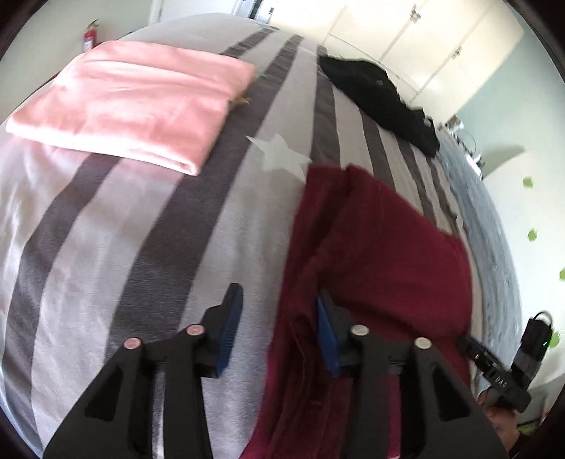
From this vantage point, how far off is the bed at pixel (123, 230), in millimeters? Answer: 119 mm.
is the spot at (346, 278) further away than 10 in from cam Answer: Nope.
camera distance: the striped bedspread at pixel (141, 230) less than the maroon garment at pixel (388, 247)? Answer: Yep.
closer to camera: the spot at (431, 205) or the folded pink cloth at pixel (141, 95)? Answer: The folded pink cloth at pixel (141, 95).
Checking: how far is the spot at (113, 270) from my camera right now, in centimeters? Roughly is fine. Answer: 11 cm.
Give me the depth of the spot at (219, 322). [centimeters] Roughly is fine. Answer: 8 cm.
